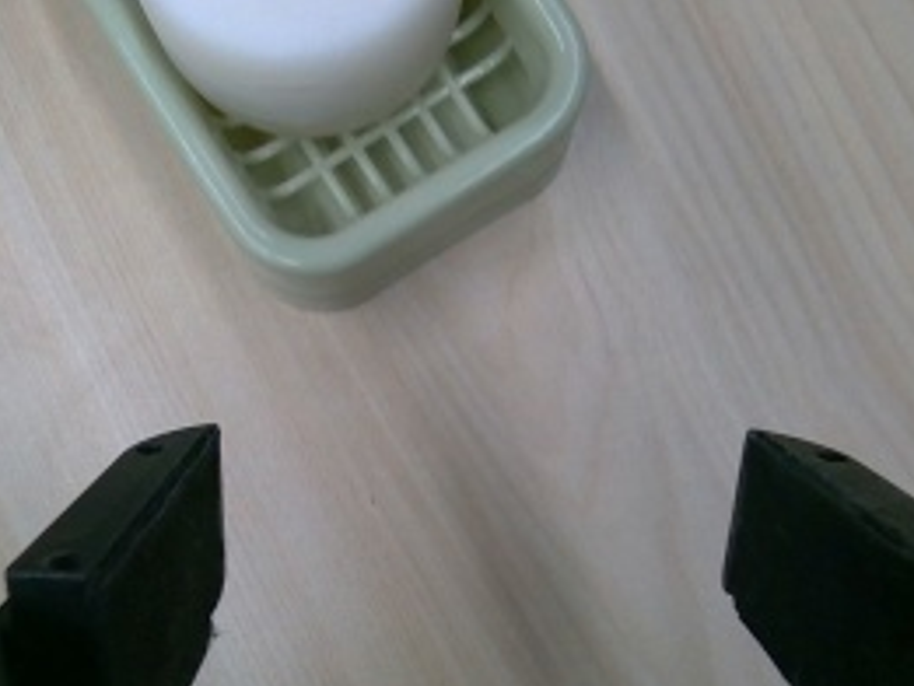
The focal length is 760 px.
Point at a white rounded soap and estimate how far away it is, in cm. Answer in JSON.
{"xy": [306, 64], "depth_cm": 13.8}
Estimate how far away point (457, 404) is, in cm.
18.5
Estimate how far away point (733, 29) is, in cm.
18.6
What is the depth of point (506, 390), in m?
0.185
